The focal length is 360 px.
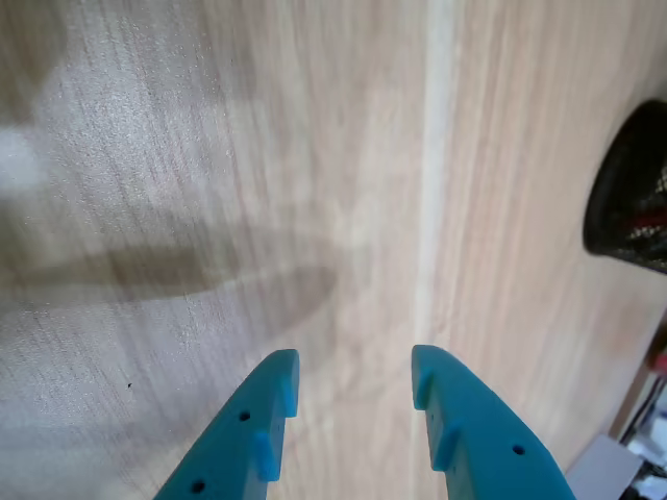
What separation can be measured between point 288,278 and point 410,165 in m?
0.076

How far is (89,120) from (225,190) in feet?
0.144

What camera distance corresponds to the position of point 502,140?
18.9cm

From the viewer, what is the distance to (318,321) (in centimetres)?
17.3

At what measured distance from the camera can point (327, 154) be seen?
142 millimetres

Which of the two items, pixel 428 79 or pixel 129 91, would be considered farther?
pixel 428 79

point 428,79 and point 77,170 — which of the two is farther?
point 428,79

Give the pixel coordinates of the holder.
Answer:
[632,186]

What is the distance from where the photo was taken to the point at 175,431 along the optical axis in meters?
0.156

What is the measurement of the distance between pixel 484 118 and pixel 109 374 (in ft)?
0.653

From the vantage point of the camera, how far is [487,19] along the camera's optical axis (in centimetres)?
15.6

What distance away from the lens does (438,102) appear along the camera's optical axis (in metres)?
0.160

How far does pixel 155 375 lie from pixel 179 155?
0.084 metres

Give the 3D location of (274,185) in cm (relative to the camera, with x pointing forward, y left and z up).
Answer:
(13.6, 1.1, 3.3)

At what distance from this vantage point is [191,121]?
11.5 cm

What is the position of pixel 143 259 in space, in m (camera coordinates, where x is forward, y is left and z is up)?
(0.123, 0.055, 0.005)

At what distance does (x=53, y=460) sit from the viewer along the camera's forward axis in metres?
0.134

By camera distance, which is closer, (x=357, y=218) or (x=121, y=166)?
(x=121, y=166)
